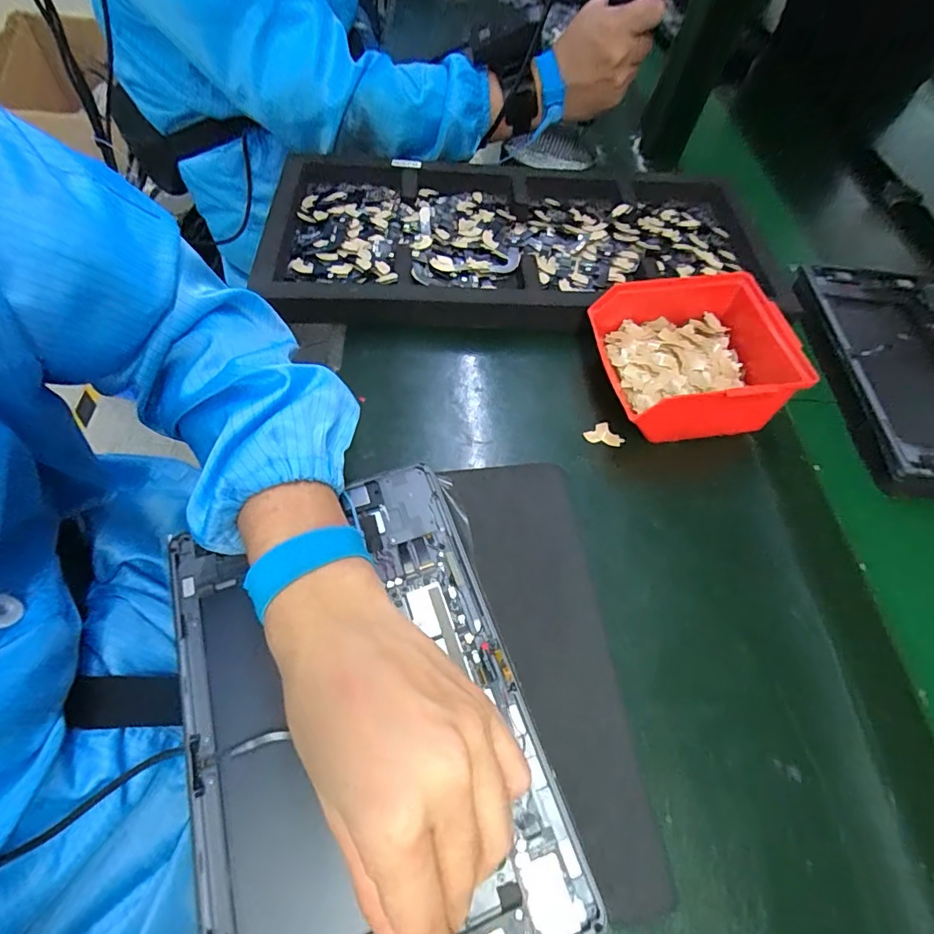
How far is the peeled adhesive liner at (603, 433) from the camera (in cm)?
39.2
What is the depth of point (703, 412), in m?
0.36
